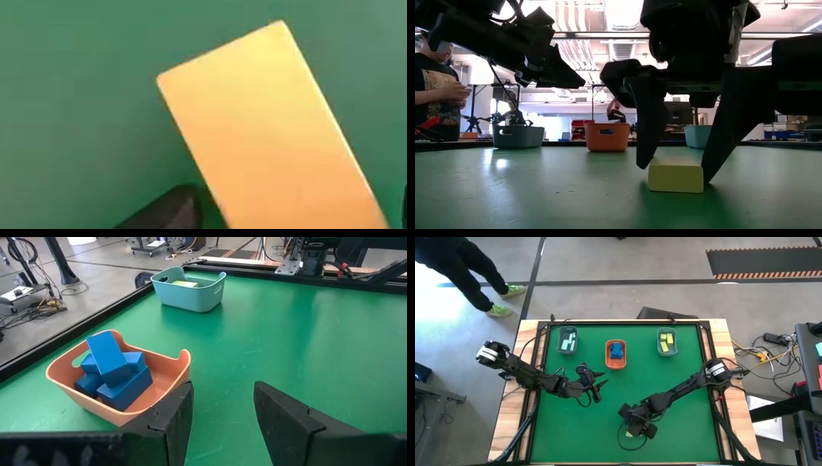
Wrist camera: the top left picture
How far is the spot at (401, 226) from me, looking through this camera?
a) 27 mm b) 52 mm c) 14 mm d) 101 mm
d
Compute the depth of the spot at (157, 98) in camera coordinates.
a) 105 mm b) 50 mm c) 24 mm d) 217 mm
a
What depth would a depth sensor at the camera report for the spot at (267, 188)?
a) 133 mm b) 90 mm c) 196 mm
b
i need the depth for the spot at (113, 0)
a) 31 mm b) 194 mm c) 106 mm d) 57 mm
c
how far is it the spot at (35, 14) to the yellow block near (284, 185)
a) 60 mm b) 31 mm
a
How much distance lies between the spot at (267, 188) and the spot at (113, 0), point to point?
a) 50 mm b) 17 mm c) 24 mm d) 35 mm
a
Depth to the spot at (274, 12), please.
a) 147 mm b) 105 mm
b
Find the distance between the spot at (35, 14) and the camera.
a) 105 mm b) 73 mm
a
